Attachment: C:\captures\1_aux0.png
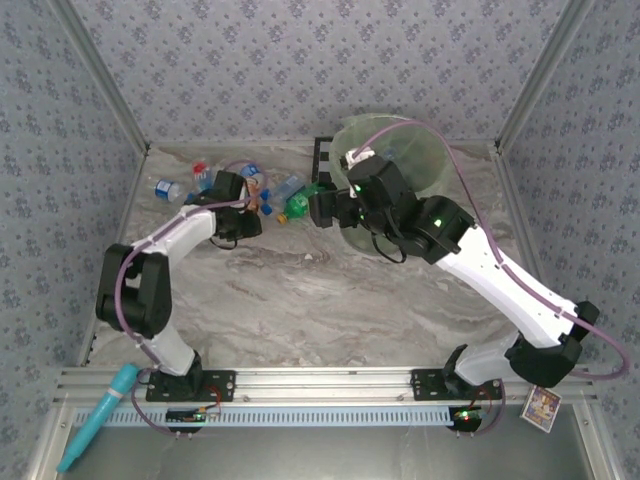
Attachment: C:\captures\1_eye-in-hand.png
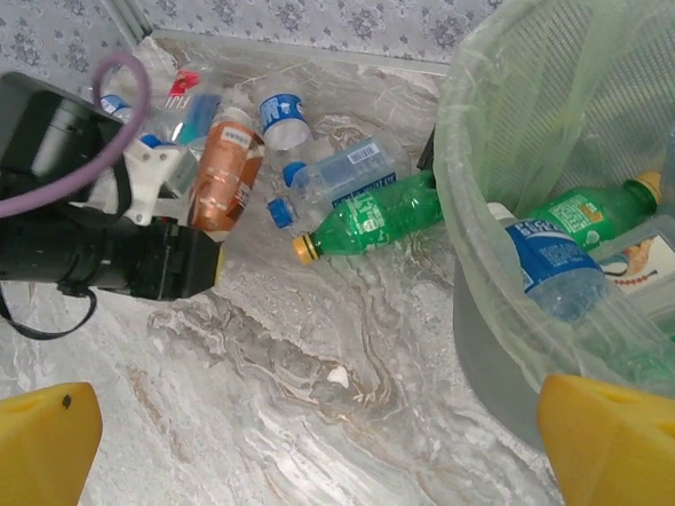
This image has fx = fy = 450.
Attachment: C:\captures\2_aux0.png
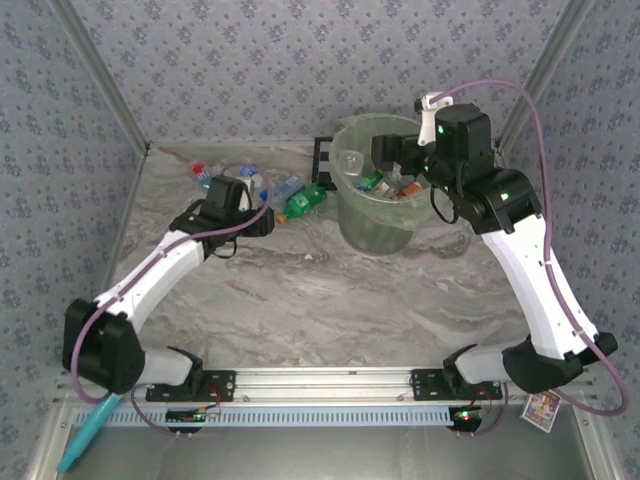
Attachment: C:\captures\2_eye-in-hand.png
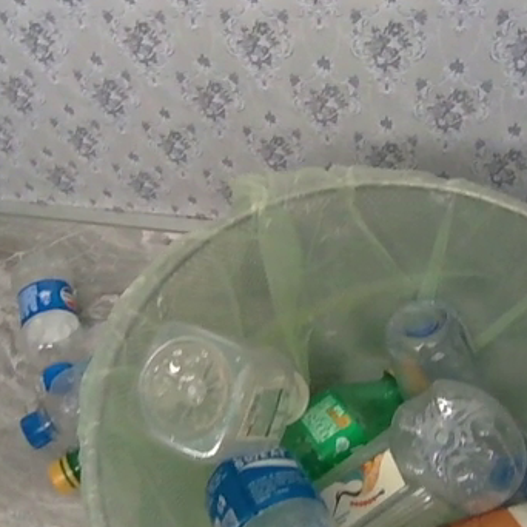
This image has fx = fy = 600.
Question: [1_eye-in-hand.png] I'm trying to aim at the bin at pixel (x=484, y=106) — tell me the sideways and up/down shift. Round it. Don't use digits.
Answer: right nine centimetres, then up three centimetres

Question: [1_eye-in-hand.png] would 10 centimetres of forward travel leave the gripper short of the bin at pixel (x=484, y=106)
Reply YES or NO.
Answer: YES

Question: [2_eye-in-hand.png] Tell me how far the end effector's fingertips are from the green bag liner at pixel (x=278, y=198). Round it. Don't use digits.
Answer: twenty-four centimetres

